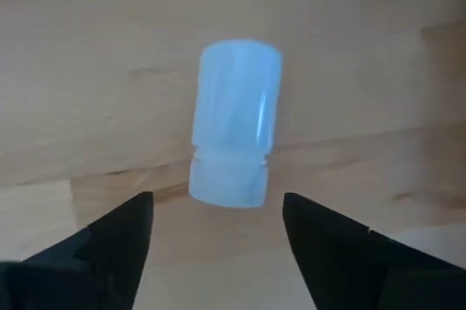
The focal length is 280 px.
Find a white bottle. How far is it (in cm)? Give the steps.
Location: (234, 122)
Edges: (225, 206), (243, 39)
Size in the image = sqrt((243 - 225)**2 + (206 - 39)**2) = 168 px
Physical size ~ 6.5 cm
Distance from the camera = focal length * physical size / size in the image = 280 * 6.5 / 168 = 10.8 cm
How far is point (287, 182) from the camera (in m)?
0.14
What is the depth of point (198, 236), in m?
0.14
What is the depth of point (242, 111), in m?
0.11
